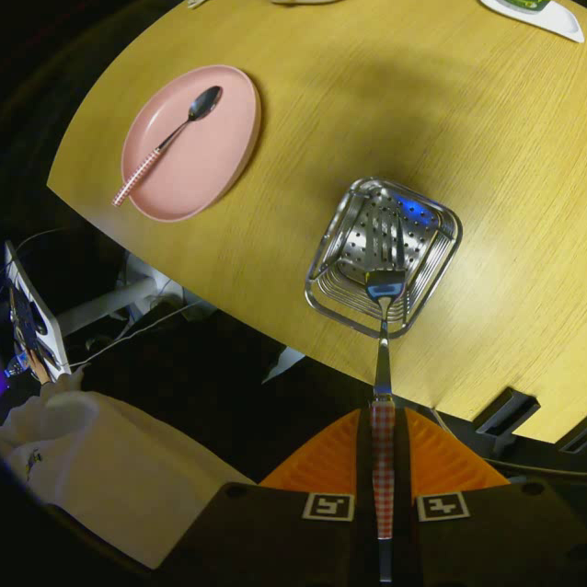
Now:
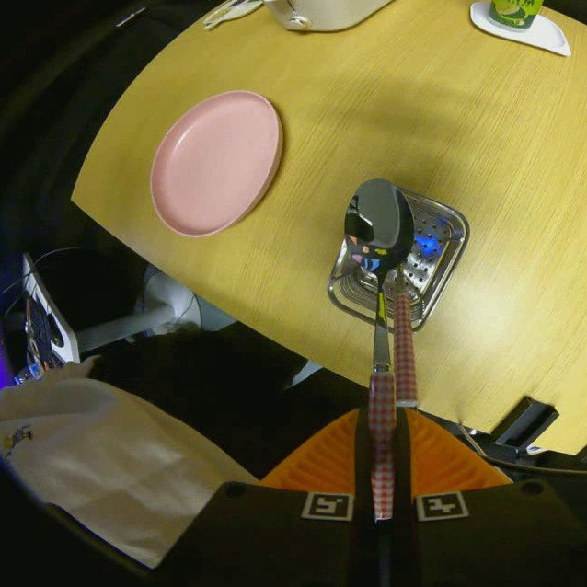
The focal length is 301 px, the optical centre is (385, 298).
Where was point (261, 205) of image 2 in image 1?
[237, 186]
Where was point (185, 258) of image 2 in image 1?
[159, 245]
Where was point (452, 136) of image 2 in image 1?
[447, 115]
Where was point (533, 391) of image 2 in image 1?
[515, 382]
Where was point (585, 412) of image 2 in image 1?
[566, 404]
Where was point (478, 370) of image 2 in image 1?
[462, 361]
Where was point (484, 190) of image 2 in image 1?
[478, 176]
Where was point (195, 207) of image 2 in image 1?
[168, 189]
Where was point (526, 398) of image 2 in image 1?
[509, 389]
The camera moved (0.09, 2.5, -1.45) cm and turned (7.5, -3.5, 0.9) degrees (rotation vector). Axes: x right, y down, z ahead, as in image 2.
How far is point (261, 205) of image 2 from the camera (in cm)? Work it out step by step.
In image 1: (237, 186)
Lens distortion: too large to triangulate
Estimated depth ≈ 28.5 cm
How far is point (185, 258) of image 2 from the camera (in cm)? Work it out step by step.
In image 1: (159, 245)
Lens distortion: too large to triangulate
Estimated depth ≈ 30.7 cm
